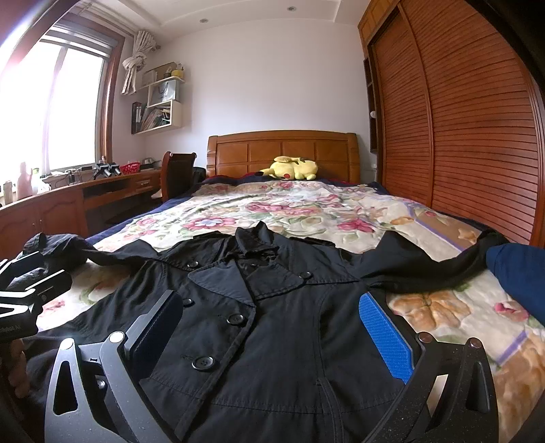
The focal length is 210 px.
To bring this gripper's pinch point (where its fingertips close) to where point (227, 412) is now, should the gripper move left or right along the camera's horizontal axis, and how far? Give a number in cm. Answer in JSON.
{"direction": "left", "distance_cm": 3.7}

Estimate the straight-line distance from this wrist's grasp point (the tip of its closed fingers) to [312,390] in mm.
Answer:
104

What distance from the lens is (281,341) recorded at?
22.0 cm

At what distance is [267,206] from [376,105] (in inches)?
50.71

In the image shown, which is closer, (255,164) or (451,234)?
(451,234)

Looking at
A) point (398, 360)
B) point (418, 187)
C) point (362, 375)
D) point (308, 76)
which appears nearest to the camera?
point (398, 360)

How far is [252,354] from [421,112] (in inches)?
51.53

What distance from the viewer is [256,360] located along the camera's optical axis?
0.615 ft

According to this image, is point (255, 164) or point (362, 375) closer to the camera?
point (362, 375)

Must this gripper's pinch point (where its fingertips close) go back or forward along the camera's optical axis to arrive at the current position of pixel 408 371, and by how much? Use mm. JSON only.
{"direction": "back", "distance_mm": 76}

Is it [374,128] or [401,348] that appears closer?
[401,348]

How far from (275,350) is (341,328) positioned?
0.293 feet

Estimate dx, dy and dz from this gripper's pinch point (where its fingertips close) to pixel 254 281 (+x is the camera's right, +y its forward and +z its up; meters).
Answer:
(-0.032, 0.228, -0.047)

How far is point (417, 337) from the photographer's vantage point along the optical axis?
0.208 feet

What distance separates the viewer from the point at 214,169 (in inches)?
75.08

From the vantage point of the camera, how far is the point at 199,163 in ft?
6.607

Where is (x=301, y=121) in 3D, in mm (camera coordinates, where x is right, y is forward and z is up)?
(273, 1815, 1071)

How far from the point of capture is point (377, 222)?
0.697m

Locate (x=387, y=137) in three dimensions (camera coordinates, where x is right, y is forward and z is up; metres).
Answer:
(0.883, 1.331, 0.737)

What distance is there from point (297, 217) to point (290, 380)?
65.7 centimetres

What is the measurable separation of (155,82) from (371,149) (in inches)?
92.02

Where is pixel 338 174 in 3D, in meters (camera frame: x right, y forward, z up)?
(0.599, 1.809, 0.531)

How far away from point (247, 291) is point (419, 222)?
607mm

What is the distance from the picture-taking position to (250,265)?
41.9 cm

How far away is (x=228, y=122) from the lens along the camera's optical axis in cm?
186.6

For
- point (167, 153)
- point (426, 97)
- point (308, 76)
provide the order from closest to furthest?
point (426, 97) → point (167, 153) → point (308, 76)

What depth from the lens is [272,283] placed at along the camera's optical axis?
0.352m
